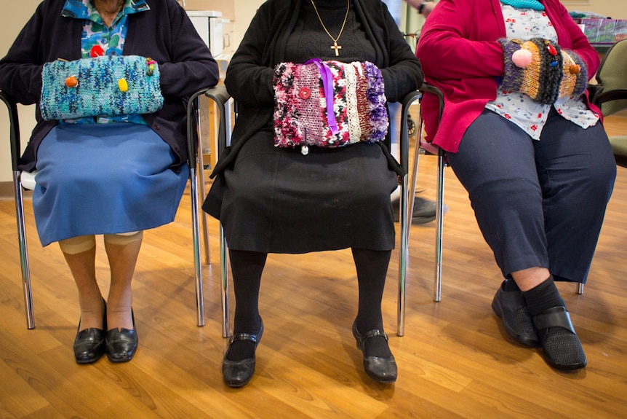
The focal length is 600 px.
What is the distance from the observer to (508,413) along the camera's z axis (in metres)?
1.42

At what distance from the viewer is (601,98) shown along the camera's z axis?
2.05 m

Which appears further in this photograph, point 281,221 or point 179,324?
point 179,324

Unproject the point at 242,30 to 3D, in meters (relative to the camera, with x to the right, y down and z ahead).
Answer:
(-0.47, -1.19, 4.00)

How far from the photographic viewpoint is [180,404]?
146cm

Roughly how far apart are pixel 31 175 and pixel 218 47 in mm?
1747

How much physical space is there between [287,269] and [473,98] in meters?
0.93

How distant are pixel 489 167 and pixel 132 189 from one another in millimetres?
980

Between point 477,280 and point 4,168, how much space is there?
7.96ft

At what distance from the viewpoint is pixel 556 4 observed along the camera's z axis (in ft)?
6.38

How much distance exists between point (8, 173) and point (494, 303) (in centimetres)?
254

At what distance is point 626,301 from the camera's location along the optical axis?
2.01 meters

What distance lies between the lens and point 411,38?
5.74 m

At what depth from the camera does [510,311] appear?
177cm

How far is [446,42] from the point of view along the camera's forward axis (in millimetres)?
1810

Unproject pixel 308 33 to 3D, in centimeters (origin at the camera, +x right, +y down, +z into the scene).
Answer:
(-1, -49, 168)

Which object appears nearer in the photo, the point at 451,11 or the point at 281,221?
the point at 281,221

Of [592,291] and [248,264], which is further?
[592,291]

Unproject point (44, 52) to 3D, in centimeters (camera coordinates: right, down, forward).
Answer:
(-79, -46, 177)

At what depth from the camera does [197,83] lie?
175cm

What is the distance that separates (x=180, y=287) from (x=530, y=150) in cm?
125
